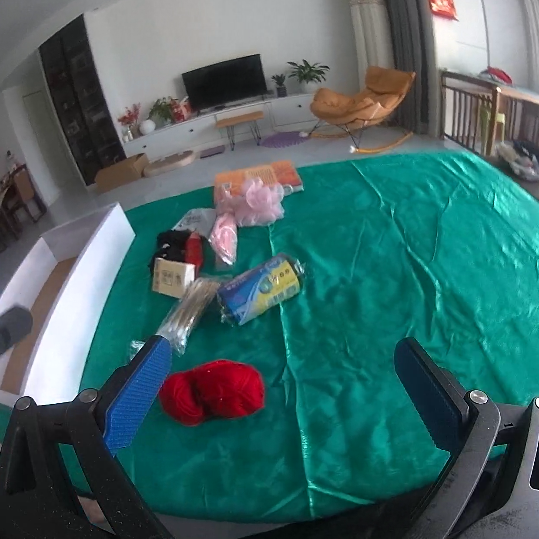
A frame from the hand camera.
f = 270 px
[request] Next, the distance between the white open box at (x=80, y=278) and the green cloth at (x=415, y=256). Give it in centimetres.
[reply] 55.8
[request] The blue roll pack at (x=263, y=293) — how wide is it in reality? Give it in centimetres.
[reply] 5.7
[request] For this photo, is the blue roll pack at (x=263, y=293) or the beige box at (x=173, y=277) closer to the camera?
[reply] blue roll pack
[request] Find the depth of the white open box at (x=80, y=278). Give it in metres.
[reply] 0.366
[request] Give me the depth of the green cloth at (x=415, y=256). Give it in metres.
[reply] 0.387
